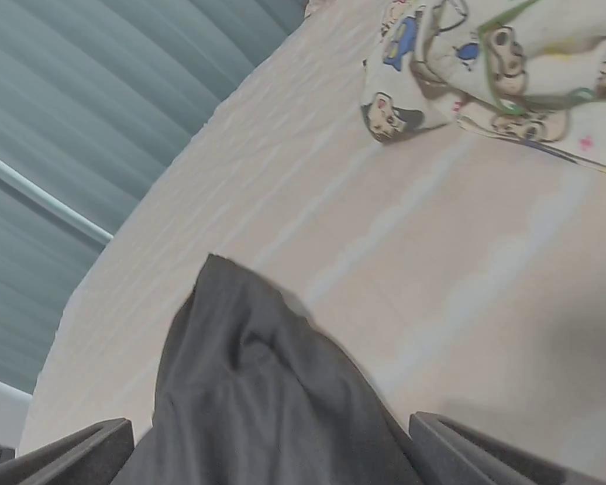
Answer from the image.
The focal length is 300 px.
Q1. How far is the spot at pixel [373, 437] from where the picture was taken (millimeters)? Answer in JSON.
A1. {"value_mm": 111}

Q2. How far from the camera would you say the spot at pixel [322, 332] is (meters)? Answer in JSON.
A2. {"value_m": 0.173}

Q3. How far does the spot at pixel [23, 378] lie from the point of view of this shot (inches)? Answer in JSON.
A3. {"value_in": 58.0}

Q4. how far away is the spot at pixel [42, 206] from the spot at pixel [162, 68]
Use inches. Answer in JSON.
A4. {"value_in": 33.6}

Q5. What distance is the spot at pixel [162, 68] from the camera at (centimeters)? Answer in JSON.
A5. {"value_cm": 109.3}

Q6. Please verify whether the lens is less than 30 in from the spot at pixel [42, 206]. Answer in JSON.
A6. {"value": false}

